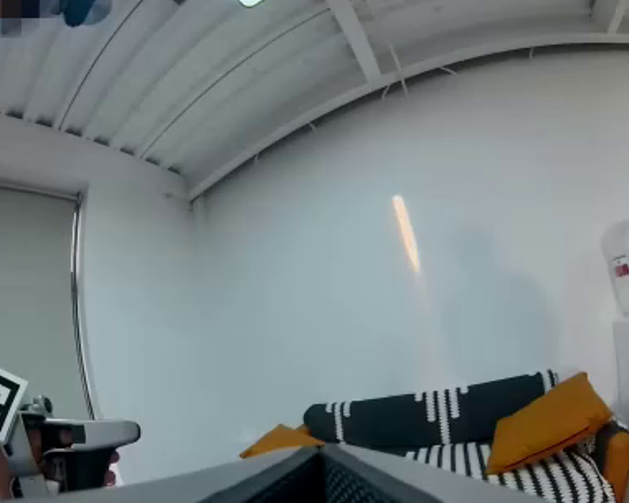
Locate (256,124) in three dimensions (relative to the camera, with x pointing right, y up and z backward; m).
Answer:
(-0.471, 1.063, -2.047)

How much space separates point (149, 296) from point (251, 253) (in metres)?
0.873

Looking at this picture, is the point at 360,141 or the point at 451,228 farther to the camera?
the point at 360,141

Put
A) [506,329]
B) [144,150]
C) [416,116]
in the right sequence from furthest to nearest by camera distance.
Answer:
[144,150] → [416,116] → [506,329]

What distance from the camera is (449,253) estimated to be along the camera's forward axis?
4.400ft

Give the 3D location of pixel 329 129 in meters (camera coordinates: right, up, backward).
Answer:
(0.108, 0.960, -1.952)

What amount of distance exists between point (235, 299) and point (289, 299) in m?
0.554

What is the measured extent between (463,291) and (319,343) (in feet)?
3.174

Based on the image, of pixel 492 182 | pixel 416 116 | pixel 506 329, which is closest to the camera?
pixel 506 329

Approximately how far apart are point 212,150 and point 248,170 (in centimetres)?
37.1

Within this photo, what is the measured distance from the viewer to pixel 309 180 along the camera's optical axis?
1928 millimetres

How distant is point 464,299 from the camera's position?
4.071ft

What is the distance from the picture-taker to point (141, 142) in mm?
1841

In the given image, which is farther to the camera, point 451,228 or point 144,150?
point 144,150

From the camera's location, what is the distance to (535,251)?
1112mm

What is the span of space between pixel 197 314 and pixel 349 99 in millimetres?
2074

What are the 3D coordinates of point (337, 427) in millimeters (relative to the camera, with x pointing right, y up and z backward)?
(140, -1094, -1296)

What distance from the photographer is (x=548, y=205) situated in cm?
112.5

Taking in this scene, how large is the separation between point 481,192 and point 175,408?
252.2 cm

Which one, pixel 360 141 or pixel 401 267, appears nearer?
pixel 401 267

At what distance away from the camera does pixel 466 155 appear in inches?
55.74

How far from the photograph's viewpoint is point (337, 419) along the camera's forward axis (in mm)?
1324

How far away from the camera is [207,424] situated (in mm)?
1613
